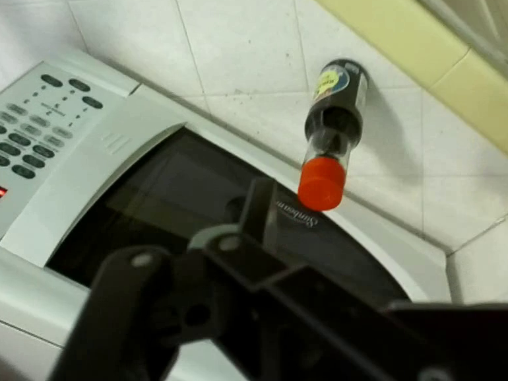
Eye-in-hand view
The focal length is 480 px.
### Suppose a camera move to centre the dark bottle seen at [333, 121] is too small. Which side of centre will the dark bottle seen at [333, 121] still be on, left or right?
right

### When the white microwave seen at [81, 168] is dragged toward the photo's centre, which side of it leads, left or right?
right

### Which direction, left or right, would a camera pan that heads away from the dark bottle seen at [333, 121]?
left

